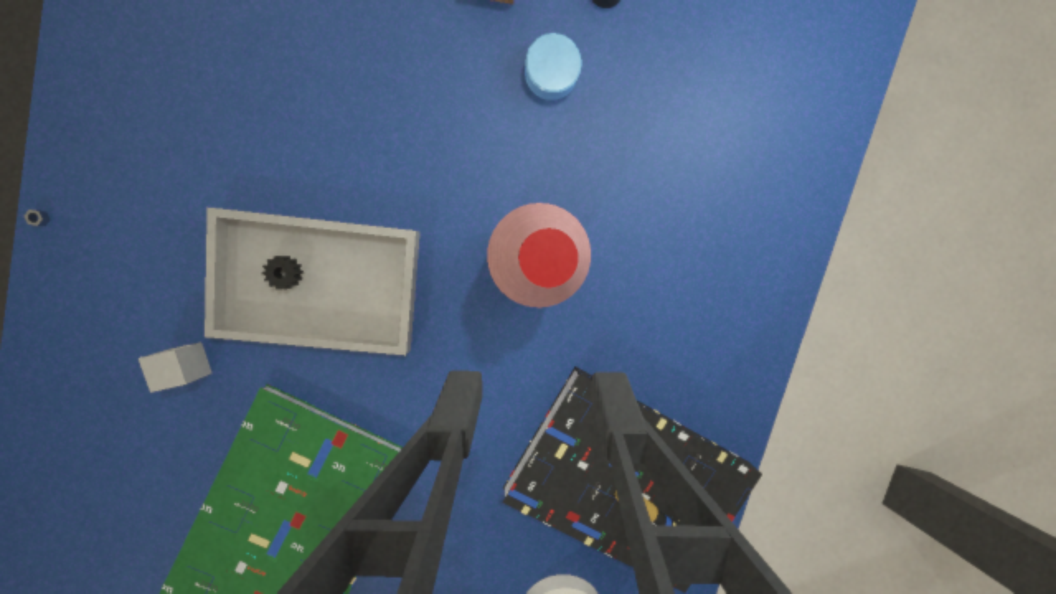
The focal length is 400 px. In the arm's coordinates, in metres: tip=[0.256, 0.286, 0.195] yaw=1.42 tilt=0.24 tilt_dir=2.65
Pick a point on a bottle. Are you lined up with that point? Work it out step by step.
Bottle: pixel (538, 254)
Where the gripper would land: (514, 290)
Error right in the picture ≈ 0.008 m
Error up in the picture ≈ 0.037 m
Picture right, in the arm's axes = (cos(yaw), sin(yaw)) = (cos(1.42), sin(1.42)) = (0.150, 0.989)
Picture up, in the arm's axes = (-sin(yaw), cos(yaw)) = (-0.989, 0.150)
Move = error right × picture right + error up × picture up = 0.008 × (0.150, 0.989) + 0.037 × (-0.989, 0.150) = (-0.035, 0.013) m
New position = tip + move = (0.256, 0.286) + (-0.035, 0.013) = (0.221, 0.299) m
Length of the move = √((-0.035)² + 0.013²) = 0.037 m
Lined up (within 0.02 m)? 0.037 ≥ 0.02, so no
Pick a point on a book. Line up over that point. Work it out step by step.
Book: pixel (584, 484)
Where the gripper would land: (514, 290)
Error right in the picture ≈ 0.067 m
Error up in the picture ≈ -0.187 m
Picture right, in the arm's axes = (cos(yaw), sin(yaw)) = (cos(1.42), sin(1.42)) = (0.150, 0.989)
Picture up, in the arm's axes = (-sin(yaw), cos(yaw)) = (-0.989, 0.150)
Move = error right × picture right + error up × picture up = 0.067 × (0.150, 0.989) + (-0.187) × (-0.989, 0.150) = (0.195, 0.038) m
New position = tip + move = (0.256, 0.286) + (0.195, 0.038) = (0.451, 0.324) m
Length of the move = √(0.195² + 0.038²) = 0.199 m
Already lined up (within 0.02 m)? 0.199 ≥ 0.02, so no
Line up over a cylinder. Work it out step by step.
Cylinder: pixel (551, 66)
Where the gripper would land: (514, 290)
Error right in the picture ≈ 0.032 m
Error up in the picture ≈ 0.196 m
Picture right, in the arm's axes = (cos(yaw), sin(yaw)) = (cos(1.42), sin(1.42)) = (0.150, 0.989)
Picture up, in the arm's axes = (-sin(yaw), cos(yaw)) = (-0.989, 0.150)
Move = error right × picture right + error up × picture up = 0.032 × (0.150, 0.989) + 0.196 × (-0.989, 0.150) = (-0.189, 0.061) m
New position = tip + move = (0.256, 0.286) + (-0.189, 0.061) = (0.067, 0.347) m
Length of the move = √((-0.189)² + 0.061²) = 0.199 m
Already lined up (within 0.02 m)? 0.199 ≥ 0.02, so no
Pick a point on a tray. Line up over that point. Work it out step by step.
Tray: pixel (334, 287)
Where the gripper would land: (514, 290)
Error right in the picture ≈ -0.169 m
Error up in the picture ≈ 0.004 m
Picture right, in the arm's axes = (cos(yaw), sin(yaw)) = (cos(1.42), sin(1.42)) = (0.150, 0.989)
Picture up, in the arm's axes = (-sin(yaw), cos(yaw)) = (-0.989, 0.150)
Move = error right × picture right + error up × picture up = -0.169 × (0.150, 0.989) + 0.004 × (-0.989, 0.150) = (-0.029, -0.167) m
New position = tip + move = (0.256, 0.286) + (-0.029, -0.167) = (0.227, 0.119) m
Length of the move = √((-0.029)² + (-0.167)²) = 0.169 m
Already lined up (within 0.02 m)? 0.169 ≥ 0.02, so no
